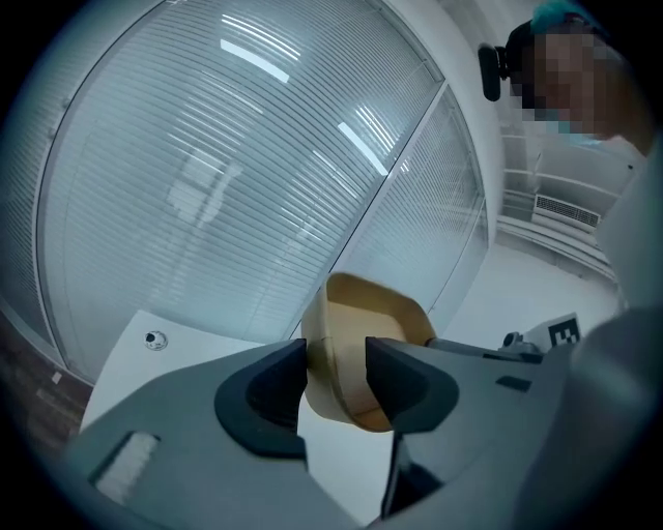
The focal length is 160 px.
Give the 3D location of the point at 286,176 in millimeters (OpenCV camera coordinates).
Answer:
(-125, -240, 386)

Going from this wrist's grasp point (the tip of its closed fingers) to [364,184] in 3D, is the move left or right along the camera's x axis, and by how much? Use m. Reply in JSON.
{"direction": "right", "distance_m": 0.103}

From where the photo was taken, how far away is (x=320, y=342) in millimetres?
84

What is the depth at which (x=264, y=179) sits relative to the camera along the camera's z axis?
0.364m

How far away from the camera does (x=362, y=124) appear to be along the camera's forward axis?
414 millimetres

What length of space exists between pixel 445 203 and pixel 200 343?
4.188ft

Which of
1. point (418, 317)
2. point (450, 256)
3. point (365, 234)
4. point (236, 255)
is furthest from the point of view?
point (450, 256)

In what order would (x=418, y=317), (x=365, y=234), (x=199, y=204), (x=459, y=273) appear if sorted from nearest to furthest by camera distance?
1. (x=418, y=317)
2. (x=199, y=204)
3. (x=365, y=234)
4. (x=459, y=273)

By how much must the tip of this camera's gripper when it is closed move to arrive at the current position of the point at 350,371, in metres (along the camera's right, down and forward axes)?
(0.007, 0.035, 0.004)

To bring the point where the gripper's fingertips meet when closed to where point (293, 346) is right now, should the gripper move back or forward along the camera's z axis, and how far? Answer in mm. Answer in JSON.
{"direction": "back", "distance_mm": 29}

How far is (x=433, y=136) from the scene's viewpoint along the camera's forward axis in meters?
0.559

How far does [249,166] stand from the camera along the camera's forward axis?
33.2cm

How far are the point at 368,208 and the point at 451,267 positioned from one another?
1.029 metres

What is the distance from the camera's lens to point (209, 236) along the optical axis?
13.65 inches

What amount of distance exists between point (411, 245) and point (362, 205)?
1.243 feet

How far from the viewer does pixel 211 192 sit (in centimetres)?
31.1

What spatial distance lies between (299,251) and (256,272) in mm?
151

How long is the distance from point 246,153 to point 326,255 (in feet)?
1.279

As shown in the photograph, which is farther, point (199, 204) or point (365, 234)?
point (365, 234)

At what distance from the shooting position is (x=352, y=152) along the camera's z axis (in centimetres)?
44.2

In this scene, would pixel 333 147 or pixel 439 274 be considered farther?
pixel 439 274

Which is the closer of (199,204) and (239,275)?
(199,204)

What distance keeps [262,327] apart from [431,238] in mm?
950

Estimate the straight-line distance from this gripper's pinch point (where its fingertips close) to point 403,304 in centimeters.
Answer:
8.8

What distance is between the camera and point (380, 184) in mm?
532

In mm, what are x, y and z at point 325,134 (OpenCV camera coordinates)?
(-19, -384, 383)

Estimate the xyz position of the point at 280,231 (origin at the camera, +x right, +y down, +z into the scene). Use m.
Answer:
(-0.152, -0.096, 0.438)
